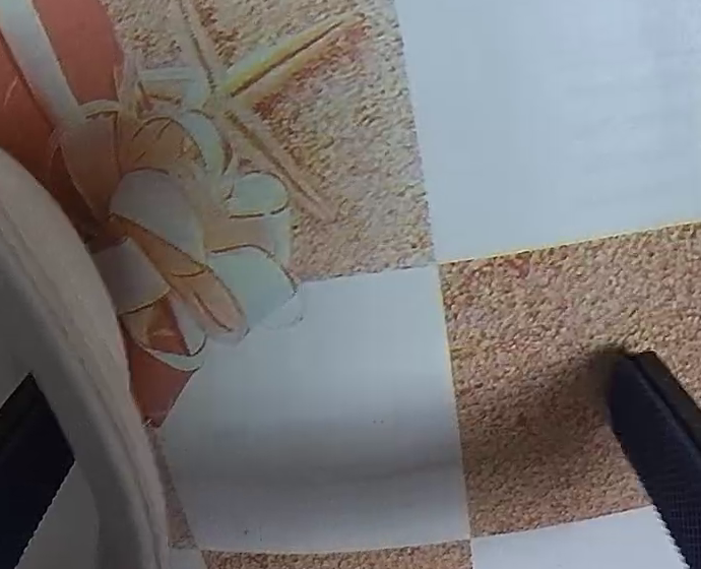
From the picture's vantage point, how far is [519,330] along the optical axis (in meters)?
0.124

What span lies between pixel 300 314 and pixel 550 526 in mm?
82

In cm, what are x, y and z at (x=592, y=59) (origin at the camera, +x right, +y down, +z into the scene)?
(4.4, -3.9, 10.3)

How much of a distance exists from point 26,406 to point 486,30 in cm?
10.3

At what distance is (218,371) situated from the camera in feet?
0.442

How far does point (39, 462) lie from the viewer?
9.5cm

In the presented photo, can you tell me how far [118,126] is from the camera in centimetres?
11.7

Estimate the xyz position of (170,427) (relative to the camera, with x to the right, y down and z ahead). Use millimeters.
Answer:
(-42, 34, 142)

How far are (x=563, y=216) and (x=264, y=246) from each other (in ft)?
0.190

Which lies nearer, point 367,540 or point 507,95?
point 507,95

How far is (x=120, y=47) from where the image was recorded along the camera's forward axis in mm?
112

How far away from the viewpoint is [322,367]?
13.2 centimetres

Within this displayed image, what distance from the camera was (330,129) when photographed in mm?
113

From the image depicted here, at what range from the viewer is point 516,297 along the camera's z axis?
12.1 cm

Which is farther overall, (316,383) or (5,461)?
(316,383)

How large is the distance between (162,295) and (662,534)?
137mm

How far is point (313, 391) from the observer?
0.134m

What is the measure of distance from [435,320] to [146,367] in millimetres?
64

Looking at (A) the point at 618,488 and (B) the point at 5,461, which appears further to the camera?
(A) the point at 618,488

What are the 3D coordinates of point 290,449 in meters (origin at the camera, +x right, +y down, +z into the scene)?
(-0.013, 0.038, 0.140)

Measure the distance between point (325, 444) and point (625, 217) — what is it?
3.13 inches
